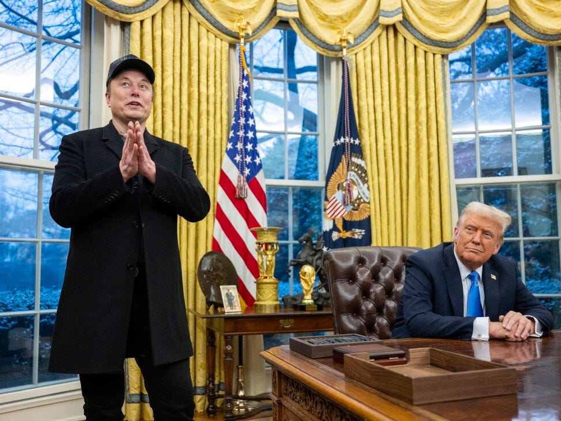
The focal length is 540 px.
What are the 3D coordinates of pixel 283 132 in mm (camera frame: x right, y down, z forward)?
(28, -635, 4418)

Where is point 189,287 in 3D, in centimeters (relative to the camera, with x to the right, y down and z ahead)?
(-63, 53, 375)

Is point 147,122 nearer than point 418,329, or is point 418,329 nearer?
point 418,329

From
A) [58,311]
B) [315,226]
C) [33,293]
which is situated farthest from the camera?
[315,226]

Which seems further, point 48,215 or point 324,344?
point 48,215

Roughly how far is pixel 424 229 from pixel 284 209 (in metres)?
1.10

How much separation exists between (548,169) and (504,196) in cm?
41

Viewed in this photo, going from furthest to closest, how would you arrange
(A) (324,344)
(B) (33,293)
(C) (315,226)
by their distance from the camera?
(C) (315,226), (B) (33,293), (A) (324,344)

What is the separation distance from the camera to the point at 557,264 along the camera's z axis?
4.36m

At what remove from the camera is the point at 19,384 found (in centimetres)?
328

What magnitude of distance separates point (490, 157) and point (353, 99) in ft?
4.17

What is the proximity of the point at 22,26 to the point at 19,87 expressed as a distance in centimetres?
40

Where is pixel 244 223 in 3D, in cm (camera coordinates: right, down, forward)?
(-26, 9, 384)

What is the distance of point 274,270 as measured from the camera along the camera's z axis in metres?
3.99

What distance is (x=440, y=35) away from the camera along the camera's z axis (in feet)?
14.2

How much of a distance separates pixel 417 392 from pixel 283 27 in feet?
13.3

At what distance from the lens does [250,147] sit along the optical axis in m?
3.95

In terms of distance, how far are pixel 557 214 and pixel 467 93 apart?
4.06 ft

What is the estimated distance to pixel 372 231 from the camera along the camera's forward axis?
417 cm

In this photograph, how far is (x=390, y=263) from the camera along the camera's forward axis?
2412mm

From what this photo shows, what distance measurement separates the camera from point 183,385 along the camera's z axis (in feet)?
5.80

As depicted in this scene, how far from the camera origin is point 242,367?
376 centimetres

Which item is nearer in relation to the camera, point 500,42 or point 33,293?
point 33,293
